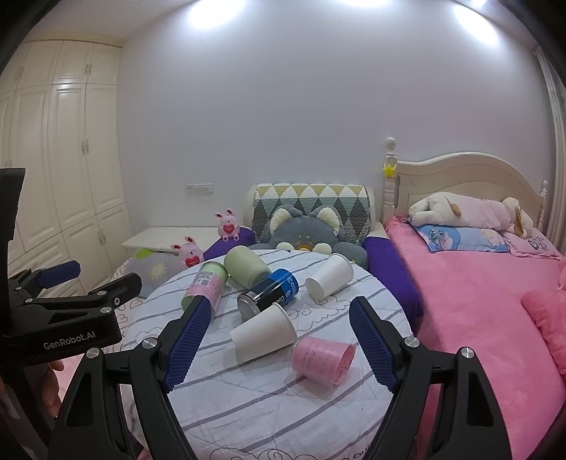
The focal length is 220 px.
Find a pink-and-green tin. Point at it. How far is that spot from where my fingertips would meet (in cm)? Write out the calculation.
Where the fingertips would meet: pixel (281, 303), depth: about 12.9 cm
Pink-and-green tin: pixel (207, 288), depth: about 37.0 cm
Forward = object depth - fingertip depth = 37.0 - 12.9 = 24.1 cm
Right of the fingertips: about -12.9 cm
Down from the fingertips: about 4.6 cm
Distance = sqrt(forward^2 + right^2 + down^2) = sqrt(24.1^2 + (-12.9)^2 + 4.6^2) = 27.7 cm
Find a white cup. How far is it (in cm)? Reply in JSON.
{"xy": [264, 333], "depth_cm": 28.2}
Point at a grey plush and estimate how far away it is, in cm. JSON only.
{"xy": [304, 230], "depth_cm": 102.4}
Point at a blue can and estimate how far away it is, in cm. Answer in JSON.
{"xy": [269, 294], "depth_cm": 36.2}
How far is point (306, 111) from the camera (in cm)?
108.6
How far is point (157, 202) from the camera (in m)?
1.587
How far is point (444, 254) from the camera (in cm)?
77.5
